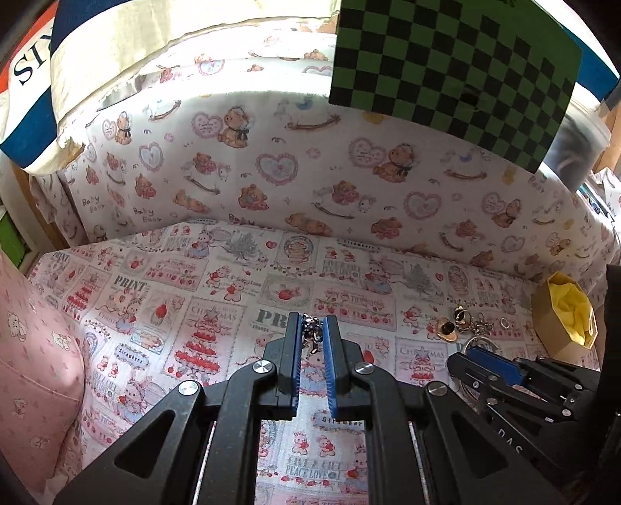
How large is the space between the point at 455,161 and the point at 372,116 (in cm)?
7.6

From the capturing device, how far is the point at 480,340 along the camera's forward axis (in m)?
0.18

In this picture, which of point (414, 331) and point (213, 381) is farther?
point (414, 331)

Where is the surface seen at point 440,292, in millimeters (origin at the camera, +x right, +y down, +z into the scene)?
(128, 39, 210)

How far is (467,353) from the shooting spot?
0.500 ft

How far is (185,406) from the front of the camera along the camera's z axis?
5.4 cm

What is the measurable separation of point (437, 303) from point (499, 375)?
0.343ft

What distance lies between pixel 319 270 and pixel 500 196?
18.6 centimetres

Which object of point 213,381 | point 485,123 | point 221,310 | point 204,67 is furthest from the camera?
point 204,67

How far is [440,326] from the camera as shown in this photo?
0.19 m

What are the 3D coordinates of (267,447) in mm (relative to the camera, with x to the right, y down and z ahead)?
(-28, 124, 115)

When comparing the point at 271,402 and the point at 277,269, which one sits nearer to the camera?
the point at 271,402

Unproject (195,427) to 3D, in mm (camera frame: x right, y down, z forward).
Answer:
(-34, 52, 51)

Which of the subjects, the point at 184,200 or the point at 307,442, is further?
the point at 184,200

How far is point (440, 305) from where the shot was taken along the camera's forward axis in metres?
0.20

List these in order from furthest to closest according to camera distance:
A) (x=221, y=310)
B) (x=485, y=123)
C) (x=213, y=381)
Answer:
(x=221, y=310)
(x=213, y=381)
(x=485, y=123)

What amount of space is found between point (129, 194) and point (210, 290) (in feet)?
0.56

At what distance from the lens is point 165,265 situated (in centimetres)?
20.8

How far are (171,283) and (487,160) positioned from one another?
0.29 meters

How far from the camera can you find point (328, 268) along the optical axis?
0.21 metres

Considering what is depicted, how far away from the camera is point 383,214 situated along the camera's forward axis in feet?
0.69

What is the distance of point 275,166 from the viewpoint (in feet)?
0.62

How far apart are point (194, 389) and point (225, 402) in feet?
0.04
